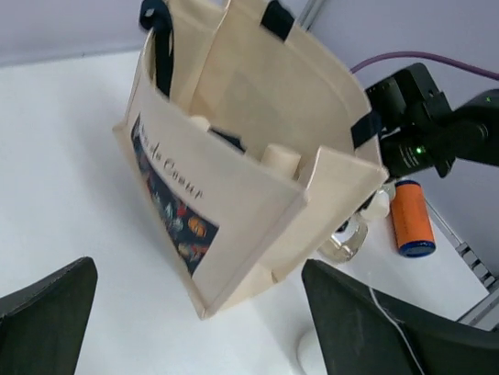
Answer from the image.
The bag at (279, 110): how far in front of the fingers, along the direction the hand points? In millimetres, please. Tell me briefly.
Answer: About 341 millimeters along the axis.
Lateral offset, tool tip to the bag? In millimetres, please. Tell me briefly.
Answer: From here, 96 millimeters right.
